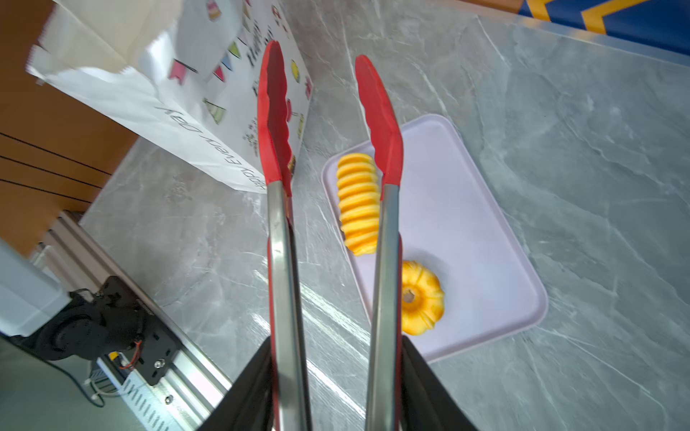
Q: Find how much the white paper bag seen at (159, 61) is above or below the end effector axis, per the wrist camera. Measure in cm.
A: Moving 9.9 centimeters up aligns it.
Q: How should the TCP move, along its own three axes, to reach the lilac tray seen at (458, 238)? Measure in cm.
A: You'd move 17.0 centimeters right, 9.9 centimeters down and 23.0 centimeters forward.
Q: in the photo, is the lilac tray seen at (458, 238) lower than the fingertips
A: No.
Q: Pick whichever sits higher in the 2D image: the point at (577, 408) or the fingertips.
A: In the 2D image, the fingertips appear higher than the point at (577, 408).
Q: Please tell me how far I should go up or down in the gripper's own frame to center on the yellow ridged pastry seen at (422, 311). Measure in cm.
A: Go 14.5 centimeters down.
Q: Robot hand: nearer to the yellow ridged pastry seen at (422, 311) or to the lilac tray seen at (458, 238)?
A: Go with the yellow ridged pastry.
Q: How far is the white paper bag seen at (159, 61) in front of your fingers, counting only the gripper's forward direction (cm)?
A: Estimated 13.6 centimeters.
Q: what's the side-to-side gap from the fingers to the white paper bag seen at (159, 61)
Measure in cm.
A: 13.0 centimeters left, more or less.
